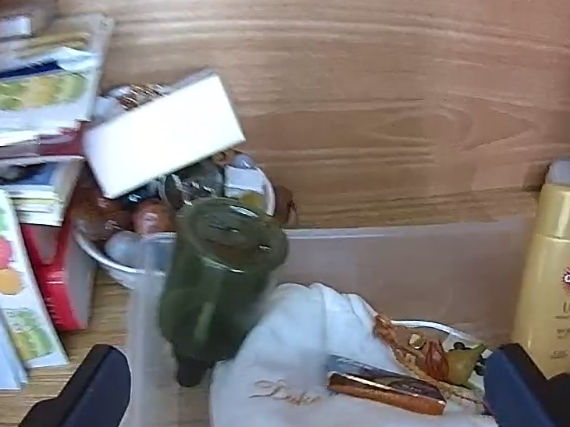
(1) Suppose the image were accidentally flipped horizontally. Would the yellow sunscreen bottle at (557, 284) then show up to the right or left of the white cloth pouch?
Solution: left
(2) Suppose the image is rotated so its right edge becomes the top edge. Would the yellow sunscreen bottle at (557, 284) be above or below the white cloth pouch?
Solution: above
